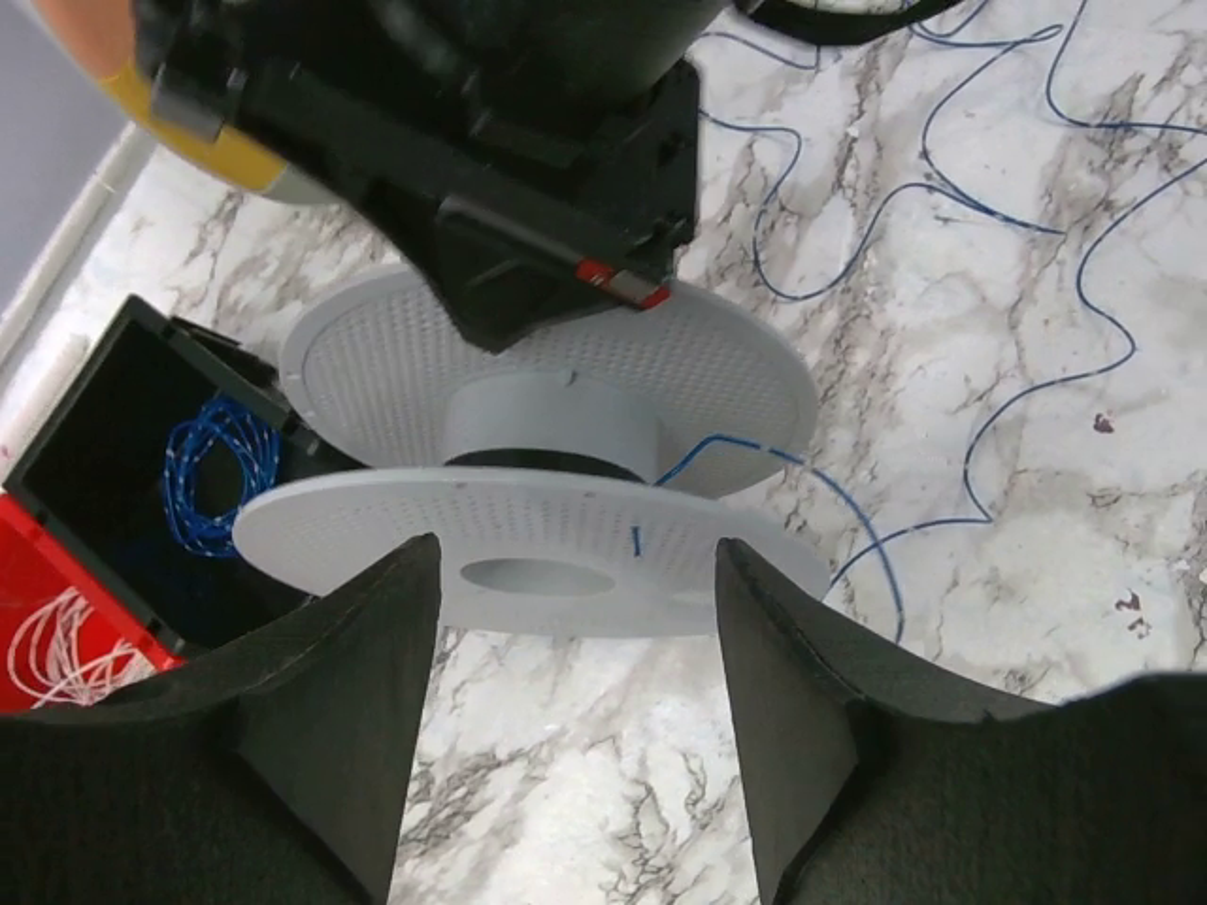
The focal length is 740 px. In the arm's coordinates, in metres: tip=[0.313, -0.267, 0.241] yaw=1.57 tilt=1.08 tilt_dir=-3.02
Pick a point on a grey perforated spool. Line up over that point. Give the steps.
Grey perforated spool: at (374, 362)
Going straight down, the gripper lands at: (643, 571)
Offset right in the picture ≈ -0.090 m
Offset up in the picture ≈ 0.070 m
Picture right, in the arm's axes = (cos(yaw), sin(yaw)) = (cos(1.57), sin(1.57)) = (0.001, 1.000)
Picture up, in the arm's axes = (-sin(yaw), cos(yaw)) = (-1.000, 0.001)
Move = offset right × picture right + offset up × picture up = -0.090 × (0.001, 1.000) + 0.070 × (-1.000, 0.001) = (-0.070, -0.090) m
New position = tip + move = (0.313, -0.267) + (-0.070, -0.090) = (0.243, -0.357) m
Distance to move = √((-0.070)² + (-0.090)²) = 0.114 m
Lined up to begin with (within 0.02 m)? 0.114 ≥ 0.02, so no
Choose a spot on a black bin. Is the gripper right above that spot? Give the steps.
Black bin: at (85, 479)
Going straight down, the gripper lands at: (643, 571)
Offset right in the picture ≈ -0.324 m
Offset up in the picture ≈ 0.056 m
Picture right, in the arm's axes = (cos(yaw), sin(yaw)) = (cos(1.57), sin(1.57)) = (0.001, 1.000)
Picture up, in the arm's axes = (-sin(yaw), cos(yaw)) = (-1.000, 0.001)
Move = offset right × picture right + offset up × picture up = -0.324 × (0.001, 1.000) + 0.056 × (-1.000, 0.001) = (-0.056, -0.324) m
New position = tip + move = (0.313, -0.267) + (-0.056, -0.324) = (0.257, -0.591) m
Distance to move = √((-0.056)² + (-0.324)²) = 0.329 m
Lined up (within 0.02 m)? 0.329 ≥ 0.02, so no
